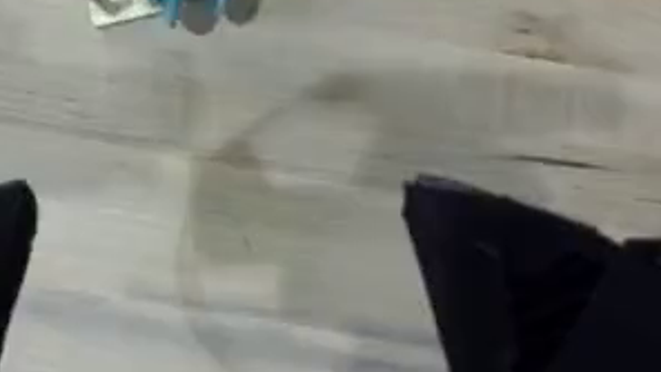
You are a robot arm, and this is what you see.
From the look of it, point x=372, y=81 is 48.8 cm from the camera.
The camera sees point x=297, y=116 at a depth of 48.6 cm.
The camera is separated from point x=633, y=16 by 50.0 cm.
